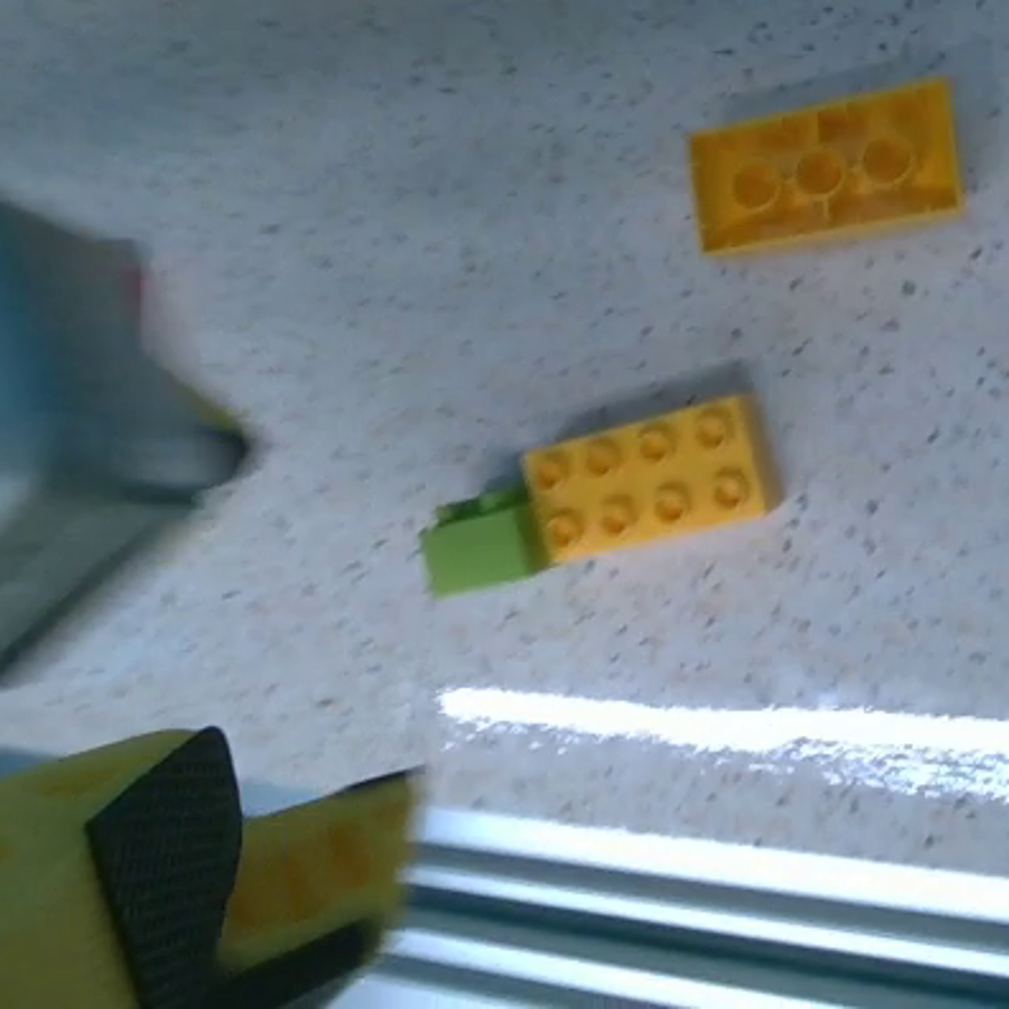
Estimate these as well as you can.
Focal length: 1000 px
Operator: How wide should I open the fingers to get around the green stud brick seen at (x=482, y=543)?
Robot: 33 mm
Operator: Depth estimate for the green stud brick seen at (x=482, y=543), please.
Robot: 269 mm
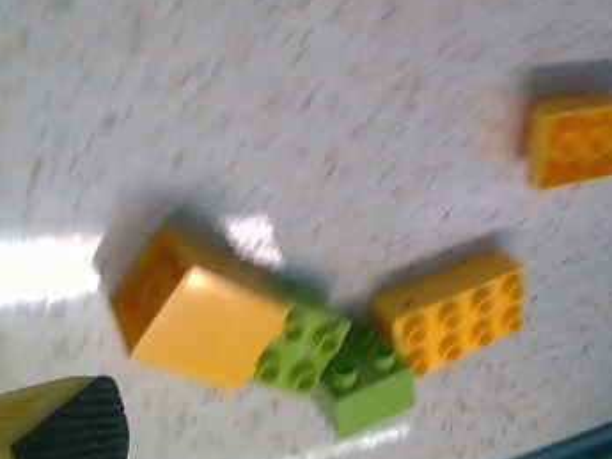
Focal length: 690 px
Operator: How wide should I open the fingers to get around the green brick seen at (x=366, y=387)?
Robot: 33 mm
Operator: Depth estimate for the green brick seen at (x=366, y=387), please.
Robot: 246 mm
